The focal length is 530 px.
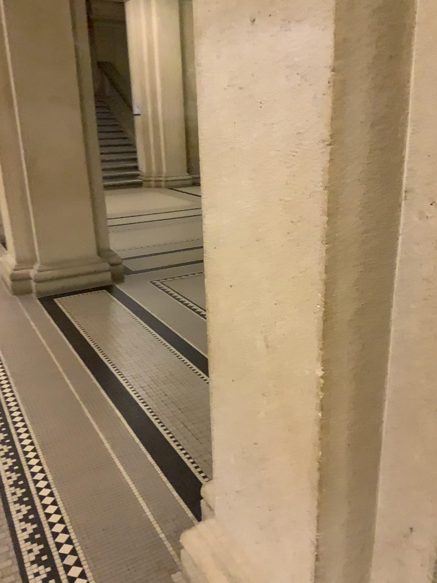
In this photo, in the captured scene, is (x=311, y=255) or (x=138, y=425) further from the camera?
(x=138, y=425)

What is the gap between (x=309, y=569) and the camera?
4.18ft

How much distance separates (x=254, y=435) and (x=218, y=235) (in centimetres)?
54

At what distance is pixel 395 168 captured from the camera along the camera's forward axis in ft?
3.40

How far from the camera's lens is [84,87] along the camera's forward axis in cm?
467

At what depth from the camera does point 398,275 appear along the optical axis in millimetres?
1104

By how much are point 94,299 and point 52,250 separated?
71cm

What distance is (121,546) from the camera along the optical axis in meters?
2.02

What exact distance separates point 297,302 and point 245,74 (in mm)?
500

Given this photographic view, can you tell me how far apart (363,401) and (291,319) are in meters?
0.25

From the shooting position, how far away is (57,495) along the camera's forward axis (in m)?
2.30

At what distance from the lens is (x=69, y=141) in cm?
474

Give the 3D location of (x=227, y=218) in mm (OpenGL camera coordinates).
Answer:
(23, 184, -1316)

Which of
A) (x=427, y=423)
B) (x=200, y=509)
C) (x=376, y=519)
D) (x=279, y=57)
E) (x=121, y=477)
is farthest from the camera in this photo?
(x=121, y=477)

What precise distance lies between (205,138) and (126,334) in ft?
9.04

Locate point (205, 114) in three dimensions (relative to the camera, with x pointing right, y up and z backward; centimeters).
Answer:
(-3, 46, -135)

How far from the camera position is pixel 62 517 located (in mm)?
2174

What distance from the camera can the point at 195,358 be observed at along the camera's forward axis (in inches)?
141

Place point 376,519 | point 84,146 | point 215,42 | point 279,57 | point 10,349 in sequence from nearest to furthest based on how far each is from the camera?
point 279,57 → point 215,42 → point 376,519 → point 10,349 → point 84,146

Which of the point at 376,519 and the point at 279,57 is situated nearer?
the point at 279,57

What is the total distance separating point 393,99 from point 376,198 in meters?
0.19

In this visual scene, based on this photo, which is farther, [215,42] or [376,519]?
[376,519]

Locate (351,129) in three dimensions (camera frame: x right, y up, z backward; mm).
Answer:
(242, 296, -953)
